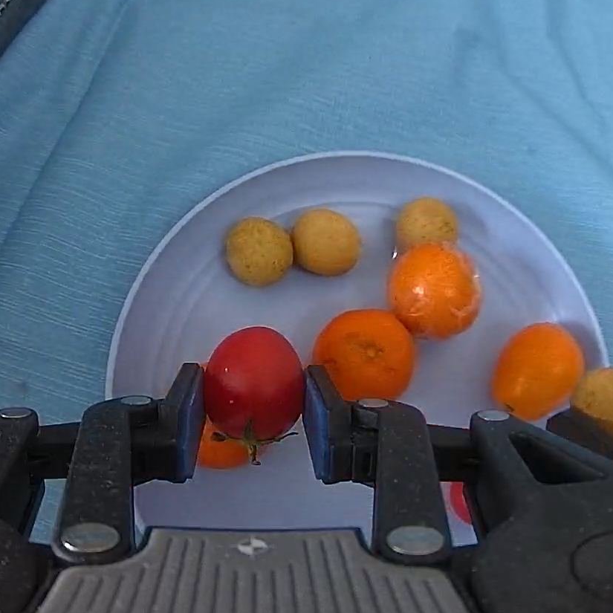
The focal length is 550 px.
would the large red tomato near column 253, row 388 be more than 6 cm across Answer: no
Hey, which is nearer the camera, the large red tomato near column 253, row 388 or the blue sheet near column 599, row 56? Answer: the large red tomato
